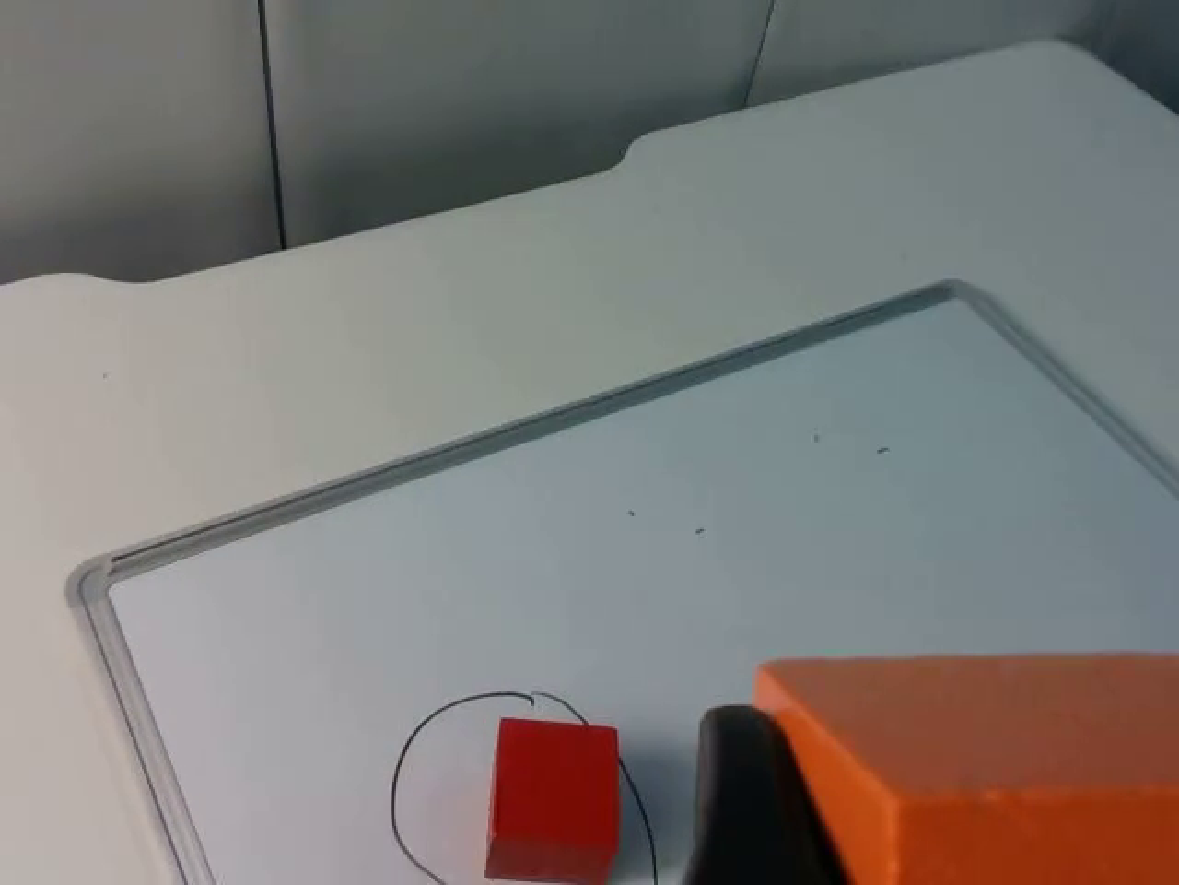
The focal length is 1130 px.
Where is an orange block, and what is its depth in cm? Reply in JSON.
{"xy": [955, 769], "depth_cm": 9.1}
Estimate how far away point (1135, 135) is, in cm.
96.0
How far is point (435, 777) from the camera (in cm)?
49.7
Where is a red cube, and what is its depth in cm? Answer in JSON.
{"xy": [555, 782], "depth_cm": 44.8}
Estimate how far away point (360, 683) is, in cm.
52.2
